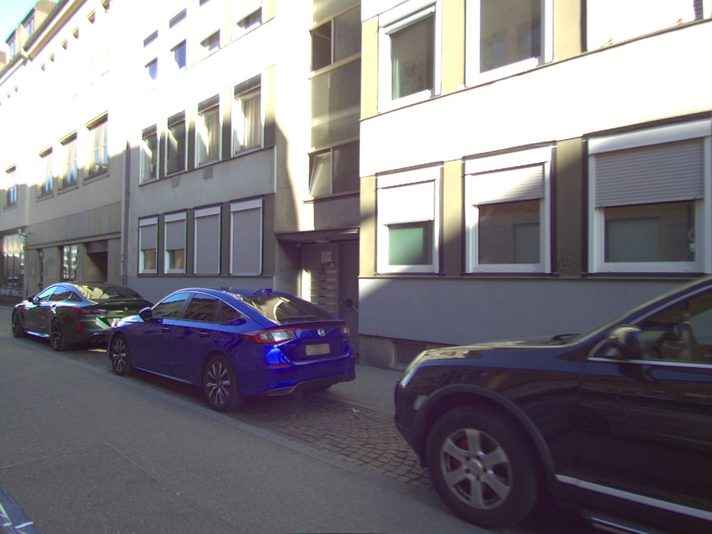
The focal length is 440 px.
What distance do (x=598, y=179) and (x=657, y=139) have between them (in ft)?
2.23

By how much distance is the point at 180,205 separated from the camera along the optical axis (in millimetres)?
11682

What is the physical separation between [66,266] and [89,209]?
135 inches

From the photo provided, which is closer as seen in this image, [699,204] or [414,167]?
[699,204]

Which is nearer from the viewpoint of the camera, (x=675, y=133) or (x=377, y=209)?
(x=675, y=133)

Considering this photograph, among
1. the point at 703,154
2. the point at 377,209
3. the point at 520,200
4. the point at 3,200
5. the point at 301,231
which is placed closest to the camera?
the point at 703,154

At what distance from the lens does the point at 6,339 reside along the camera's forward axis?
34.8 ft

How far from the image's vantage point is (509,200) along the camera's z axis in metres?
6.28

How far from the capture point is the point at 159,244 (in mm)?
12371

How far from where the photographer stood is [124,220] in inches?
544

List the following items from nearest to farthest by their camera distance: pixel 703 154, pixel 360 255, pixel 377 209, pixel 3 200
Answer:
pixel 703 154, pixel 377 209, pixel 360 255, pixel 3 200

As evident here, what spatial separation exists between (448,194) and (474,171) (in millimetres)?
496

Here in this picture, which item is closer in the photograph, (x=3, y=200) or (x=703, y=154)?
(x=703, y=154)

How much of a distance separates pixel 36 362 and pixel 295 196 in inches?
225

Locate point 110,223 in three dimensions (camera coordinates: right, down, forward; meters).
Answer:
(-8.31, -1.44, 14.69)

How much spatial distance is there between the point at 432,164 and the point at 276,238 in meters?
3.83

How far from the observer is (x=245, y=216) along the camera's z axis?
32.3ft

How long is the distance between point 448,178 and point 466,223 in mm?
747

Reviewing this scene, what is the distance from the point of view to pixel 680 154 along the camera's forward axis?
492 centimetres

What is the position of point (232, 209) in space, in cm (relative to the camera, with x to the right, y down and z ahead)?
(-287, -129, 1016)

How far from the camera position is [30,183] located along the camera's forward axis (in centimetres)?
2125

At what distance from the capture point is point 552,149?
5.76 m

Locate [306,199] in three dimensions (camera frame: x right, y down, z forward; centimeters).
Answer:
(-108, -145, 970)
